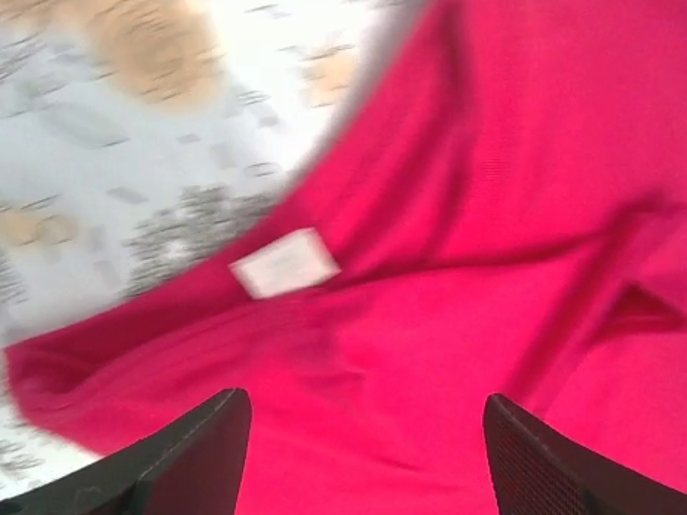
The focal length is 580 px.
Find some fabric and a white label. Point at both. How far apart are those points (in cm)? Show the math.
Fabric: at (574, 212), depth ≈ 21.7 cm
White label: at (297, 261), depth ≈ 20.1 cm
Difference across the image ≈ 10.4 cm
Depth difference = 21.7 - 20.1 = 1.6 cm
Total distance = sqrt(difference across the image^2 + depth difference^2) = sqrt(10.4^2 + 1.6^2) = 10.5 cm
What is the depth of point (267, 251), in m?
0.196
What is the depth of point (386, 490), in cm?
25.9
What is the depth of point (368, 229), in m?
0.202
